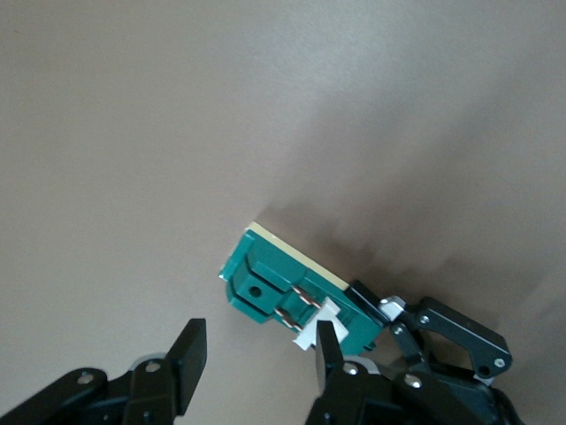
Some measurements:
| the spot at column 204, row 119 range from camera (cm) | 24.7 |
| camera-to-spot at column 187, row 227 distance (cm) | 27.5 |
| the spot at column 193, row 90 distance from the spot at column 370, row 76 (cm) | 12.3 |
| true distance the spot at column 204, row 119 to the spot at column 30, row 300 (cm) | 25.9 |
